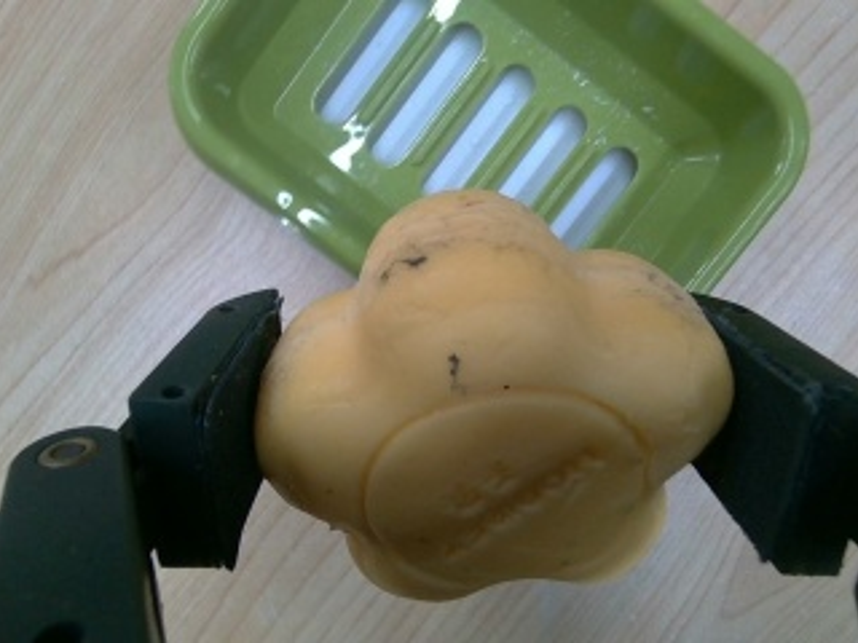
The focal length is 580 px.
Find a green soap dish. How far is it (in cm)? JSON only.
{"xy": [607, 111], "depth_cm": 15.1}
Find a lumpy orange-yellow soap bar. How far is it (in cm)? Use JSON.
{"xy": [497, 389], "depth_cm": 6.0}
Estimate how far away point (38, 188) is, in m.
0.168
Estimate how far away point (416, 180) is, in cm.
15.6
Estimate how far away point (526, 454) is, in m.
0.063
